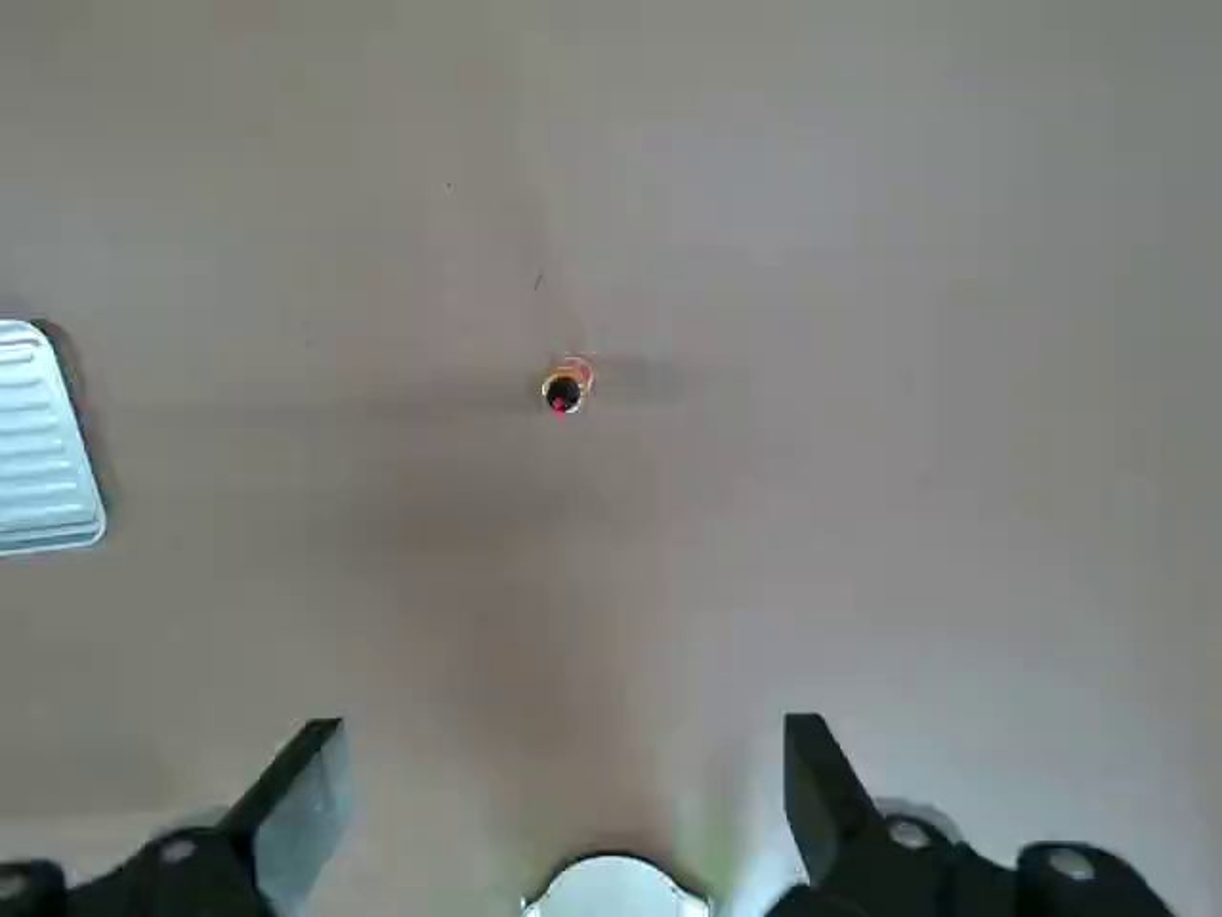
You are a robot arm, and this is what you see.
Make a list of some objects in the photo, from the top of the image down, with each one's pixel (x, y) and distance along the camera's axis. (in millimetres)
- small orange battery: [568, 384]; 530 mm
- white plastic tray: [50, 499]; 650 mm

